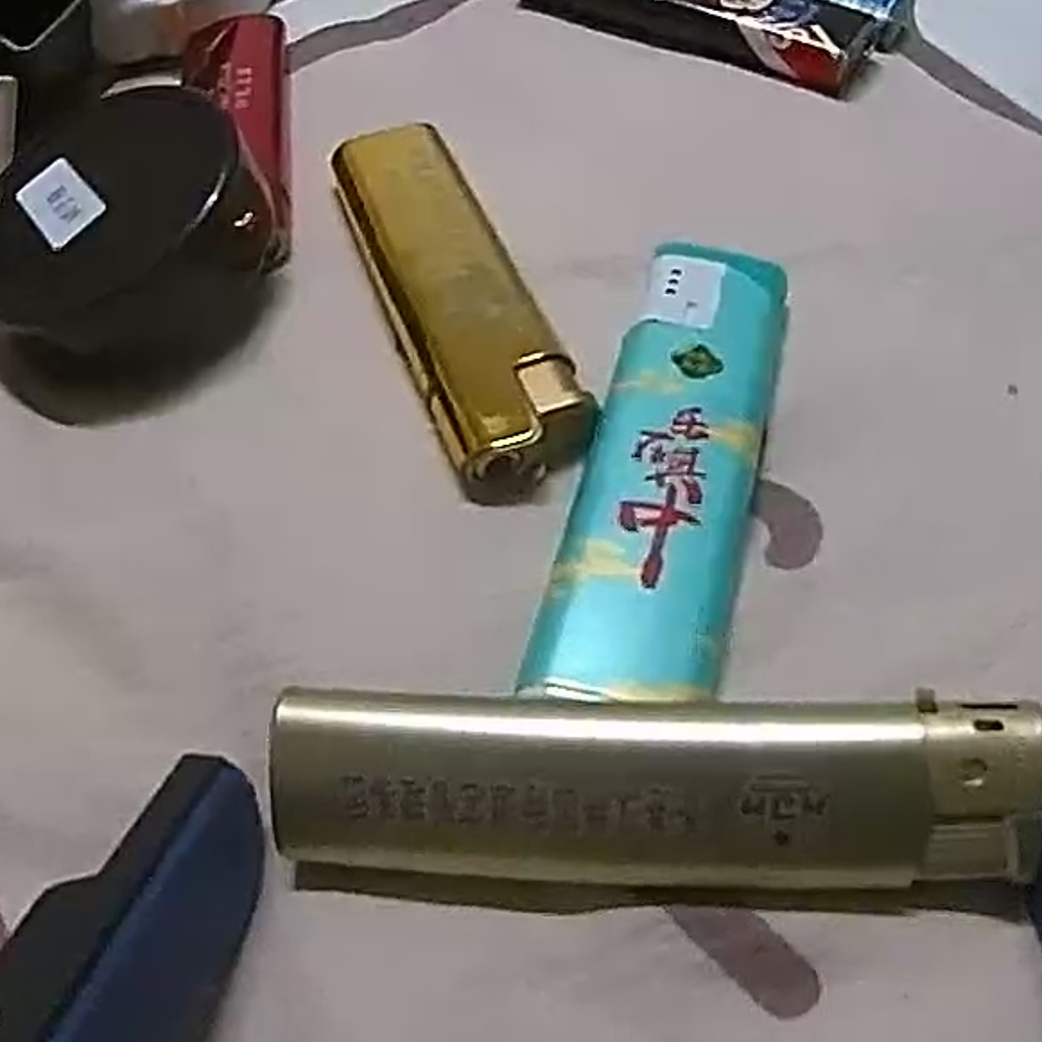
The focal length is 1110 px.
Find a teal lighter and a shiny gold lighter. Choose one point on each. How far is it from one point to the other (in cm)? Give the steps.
Teal lighter: at (673, 488), depth ≈ 13.5 cm
Shiny gold lighter: at (458, 309), depth ≈ 15.6 cm
Gap in the image plane ≈ 4.0 cm
Depth gap = 15.6 - 13.5 = 2.1 cm
Straight-line distance = sqrt(gap in the image plane^2 + depth gap^2) = sqrt(4.0^2 + 2.1^2) = 4.5 cm
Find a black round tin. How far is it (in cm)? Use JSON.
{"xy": [108, 228], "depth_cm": 14.4}
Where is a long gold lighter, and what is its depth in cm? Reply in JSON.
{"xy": [659, 797], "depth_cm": 10.6}
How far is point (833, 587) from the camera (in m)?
0.135
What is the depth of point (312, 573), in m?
0.132
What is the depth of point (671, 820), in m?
0.105
